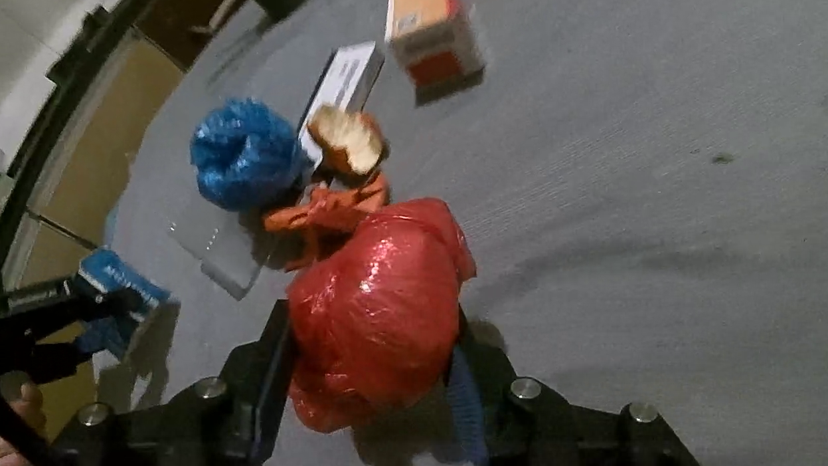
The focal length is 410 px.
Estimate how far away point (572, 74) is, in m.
0.194
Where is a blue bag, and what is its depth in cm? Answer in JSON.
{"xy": [246, 152], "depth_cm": 22.4}
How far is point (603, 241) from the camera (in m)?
0.147
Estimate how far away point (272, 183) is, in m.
0.230
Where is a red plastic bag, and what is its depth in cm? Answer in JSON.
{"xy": [375, 311], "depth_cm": 10.1}
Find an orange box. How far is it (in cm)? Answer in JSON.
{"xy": [430, 38], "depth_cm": 21.9}
